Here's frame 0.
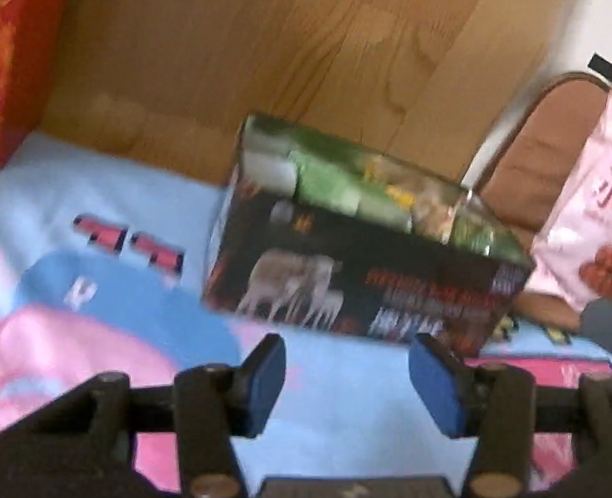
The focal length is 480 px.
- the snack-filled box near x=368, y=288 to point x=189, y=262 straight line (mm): 114
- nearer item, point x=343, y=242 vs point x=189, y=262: point x=343, y=242
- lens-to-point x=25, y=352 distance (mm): 191
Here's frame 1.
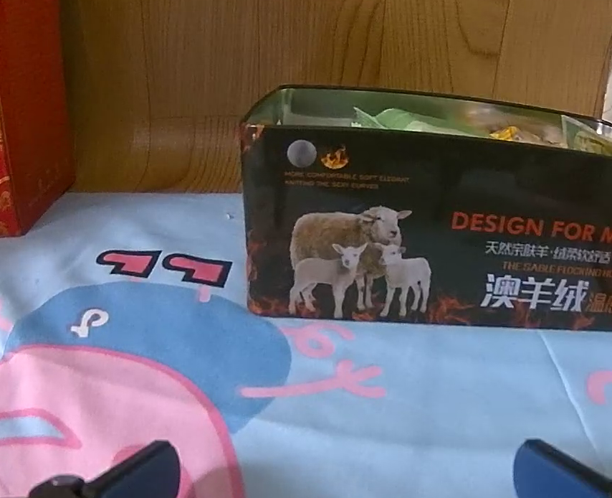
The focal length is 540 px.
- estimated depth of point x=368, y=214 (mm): 206
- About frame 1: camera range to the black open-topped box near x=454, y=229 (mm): 206
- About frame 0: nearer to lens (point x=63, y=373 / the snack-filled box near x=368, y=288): point x=63, y=373
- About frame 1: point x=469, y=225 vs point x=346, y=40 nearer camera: point x=469, y=225
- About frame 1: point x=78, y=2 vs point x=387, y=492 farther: point x=78, y=2
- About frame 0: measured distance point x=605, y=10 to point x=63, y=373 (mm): 541
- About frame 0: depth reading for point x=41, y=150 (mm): 328
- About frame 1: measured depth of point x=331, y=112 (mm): 309
